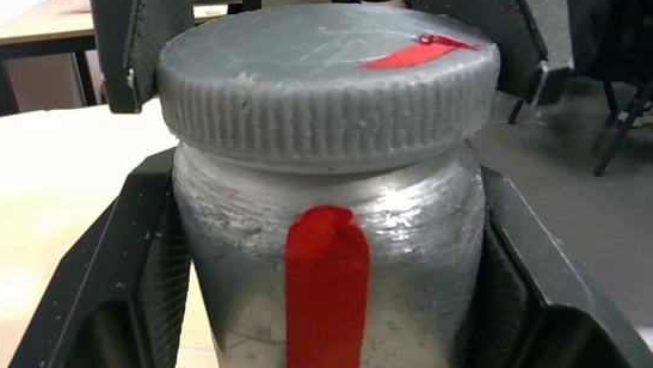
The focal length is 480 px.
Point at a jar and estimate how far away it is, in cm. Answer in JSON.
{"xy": [326, 308], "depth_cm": 6.0}
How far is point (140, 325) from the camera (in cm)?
6.2
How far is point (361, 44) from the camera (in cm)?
6.6
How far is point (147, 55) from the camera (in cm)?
7.2
